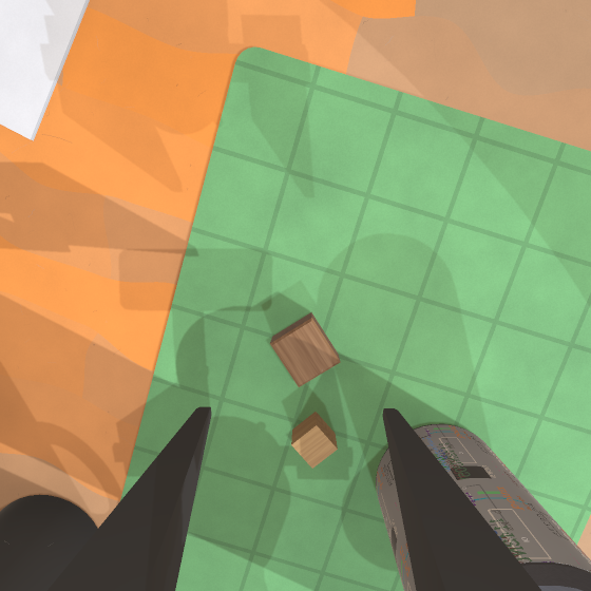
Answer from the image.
Q1. Work out how far the block at pixel (x=305, y=349) is from the can at pixel (x=496, y=506). I need it in cm. Answer in JSON.
A1. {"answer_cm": 10.8}

Q2. The can at pixel (x=496, y=506) — depth (cm)? Answer in JSON.
A2. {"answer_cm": 15.9}

Q3. what depth is the cube at pixel (x=313, y=439) at
I need it in cm. Answer in JSON.
A3. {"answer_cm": 21.9}

Q4. Is the camera more than 50 centimeters away from the block at pixel (x=305, y=349)? Answer in JSON.
A4. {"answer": false}

Q5. How far back from the lens is the spot at (x=398, y=67) (cm)? Answer in JSON.
A5. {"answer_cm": 21.1}

Q6. Depth to the spot at (x=264, y=364), please. I need it in cm. Answer in JSON.
A6. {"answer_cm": 23.4}

Q7. How far away from the viewer does the spot at (x=286, y=267) sit (cm)? Answer in JSON.
A7. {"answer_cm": 22.5}

Q8. What's the range from the camera to the spot at (x=202, y=360) (cm)? Answer in JSON.
A8. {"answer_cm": 23.4}

